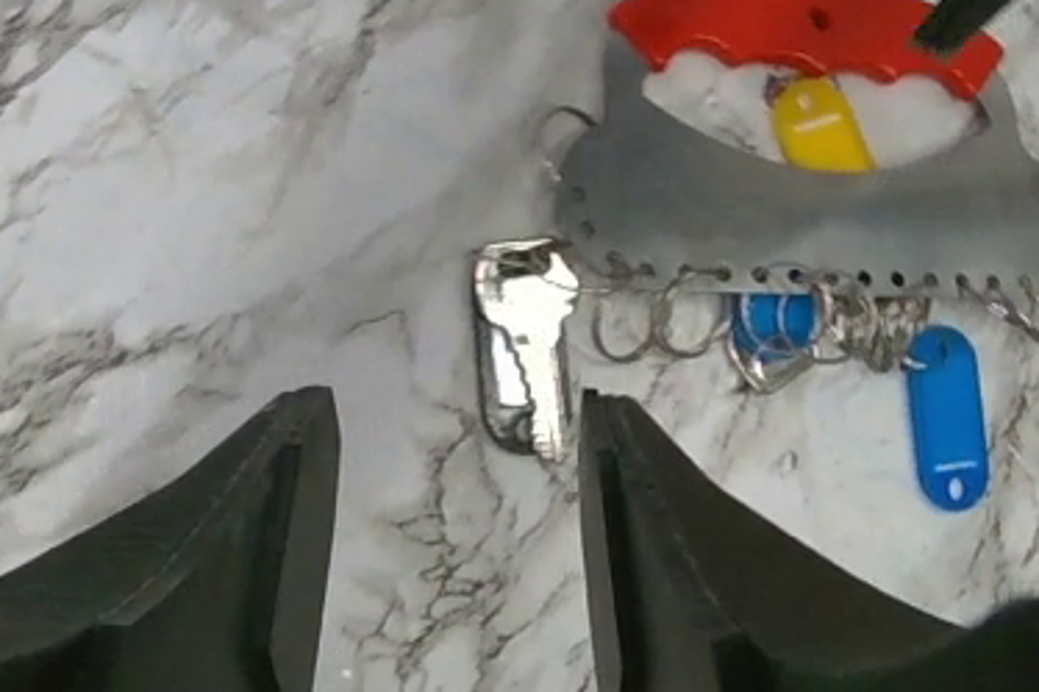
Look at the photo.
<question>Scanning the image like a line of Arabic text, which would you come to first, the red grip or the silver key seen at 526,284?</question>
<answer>the red grip</answer>
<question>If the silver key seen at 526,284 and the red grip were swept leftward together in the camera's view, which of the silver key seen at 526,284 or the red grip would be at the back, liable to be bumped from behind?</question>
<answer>the red grip</answer>
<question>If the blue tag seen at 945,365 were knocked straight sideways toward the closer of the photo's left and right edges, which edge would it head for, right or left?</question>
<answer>right</answer>
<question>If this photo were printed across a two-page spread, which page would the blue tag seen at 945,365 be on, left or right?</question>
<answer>right</answer>
